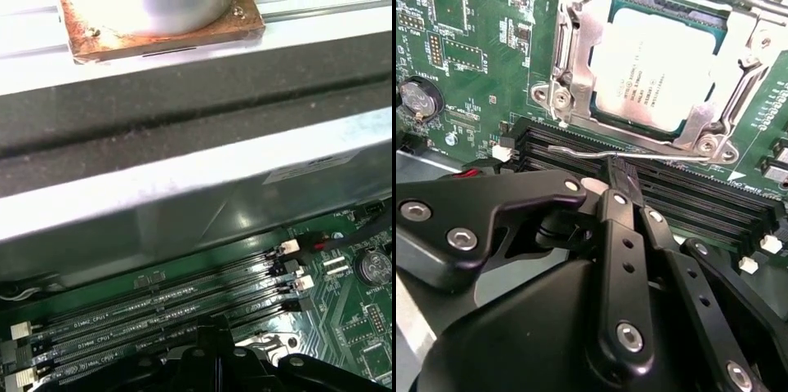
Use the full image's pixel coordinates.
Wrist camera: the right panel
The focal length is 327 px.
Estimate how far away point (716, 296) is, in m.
0.104
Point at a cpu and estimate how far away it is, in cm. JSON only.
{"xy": [658, 71], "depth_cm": 12.8}
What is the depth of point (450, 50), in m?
0.155
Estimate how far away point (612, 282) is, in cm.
7.6
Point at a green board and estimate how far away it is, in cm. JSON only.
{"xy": [468, 83], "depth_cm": 16.4}
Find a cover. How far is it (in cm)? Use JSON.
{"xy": [576, 58], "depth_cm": 13.4}
